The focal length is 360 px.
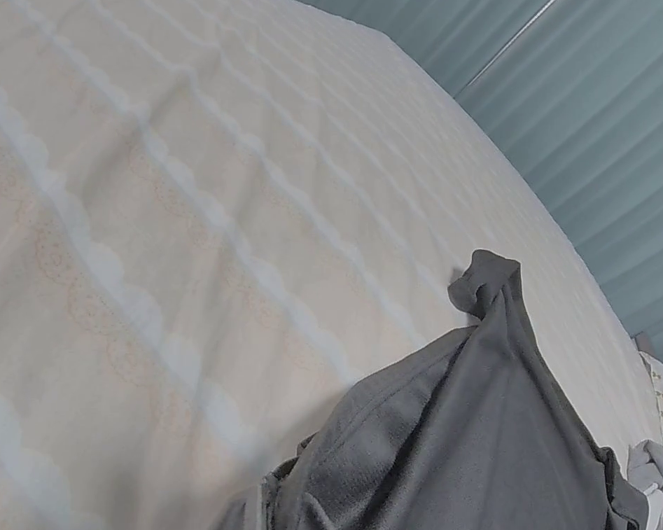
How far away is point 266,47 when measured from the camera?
1.363 ft

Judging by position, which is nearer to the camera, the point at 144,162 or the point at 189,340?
the point at 189,340

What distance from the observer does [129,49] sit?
0.820 feet

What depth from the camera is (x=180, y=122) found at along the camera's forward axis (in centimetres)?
23.1

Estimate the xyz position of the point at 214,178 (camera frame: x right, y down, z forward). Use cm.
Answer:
(-7.2, -5.6, 22.0)

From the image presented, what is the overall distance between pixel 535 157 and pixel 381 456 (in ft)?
5.026

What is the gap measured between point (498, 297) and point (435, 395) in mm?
144

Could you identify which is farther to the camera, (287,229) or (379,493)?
(287,229)

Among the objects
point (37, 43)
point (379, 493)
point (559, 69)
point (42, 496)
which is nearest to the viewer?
point (42, 496)

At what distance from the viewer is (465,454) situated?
20.6 cm

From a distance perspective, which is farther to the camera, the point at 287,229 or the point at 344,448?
the point at 287,229

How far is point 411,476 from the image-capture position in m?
0.161

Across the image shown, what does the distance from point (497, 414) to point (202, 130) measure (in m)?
0.300

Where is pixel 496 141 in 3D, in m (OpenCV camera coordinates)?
(0.669, -0.500, 1.415)

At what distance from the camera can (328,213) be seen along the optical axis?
276 millimetres

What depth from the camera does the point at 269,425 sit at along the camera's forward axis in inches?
5.99

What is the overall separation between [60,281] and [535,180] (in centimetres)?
162.5

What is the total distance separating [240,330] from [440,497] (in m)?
0.143

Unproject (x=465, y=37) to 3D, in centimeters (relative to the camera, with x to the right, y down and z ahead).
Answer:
(54.0, -88.2, 129.1)

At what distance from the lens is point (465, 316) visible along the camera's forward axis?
1.055 ft

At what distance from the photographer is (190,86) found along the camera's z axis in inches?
10.37

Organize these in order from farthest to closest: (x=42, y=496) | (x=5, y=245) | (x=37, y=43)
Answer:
(x=37, y=43), (x=5, y=245), (x=42, y=496)

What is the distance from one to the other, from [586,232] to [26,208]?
5.676 feet
